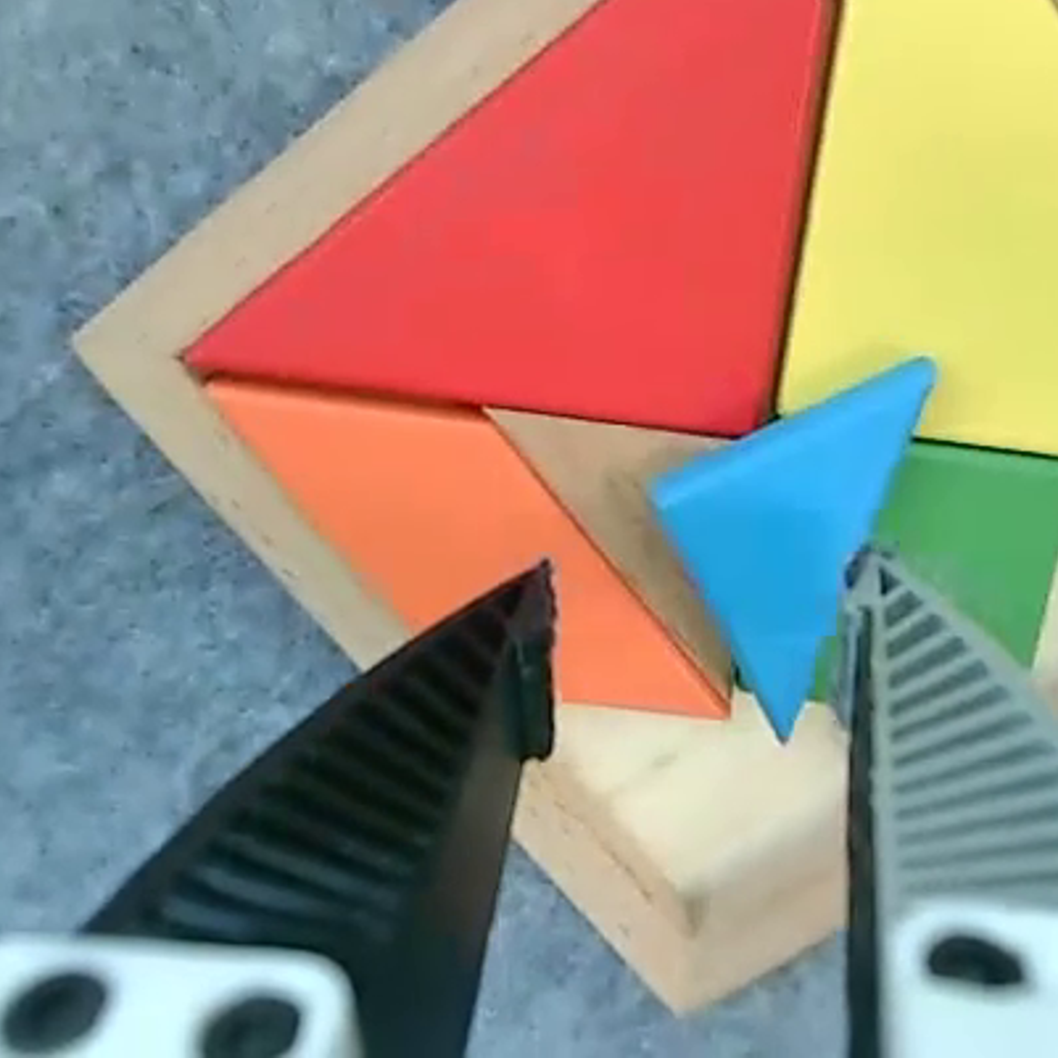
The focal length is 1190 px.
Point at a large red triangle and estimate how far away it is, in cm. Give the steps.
Position in the image: (581, 254)
Edge pixels: (518, 77), (772, 380)
Apparent size = √((772 - 518)² + (380 - 77)²) = 395 px
Actual size ≈ 4.4 cm
Depth = focal length · actual size / apparent size = 1190 · 4.4 / 395 = 13.3 cm
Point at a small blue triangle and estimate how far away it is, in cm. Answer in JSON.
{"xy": [769, 515], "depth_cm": 13.2}
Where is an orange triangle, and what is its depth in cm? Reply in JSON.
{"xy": [423, 497], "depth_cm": 14.4}
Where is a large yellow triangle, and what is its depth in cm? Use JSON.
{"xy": [998, 228], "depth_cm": 13.3}
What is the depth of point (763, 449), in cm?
13.1
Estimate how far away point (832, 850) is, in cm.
16.3
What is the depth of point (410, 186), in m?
0.134
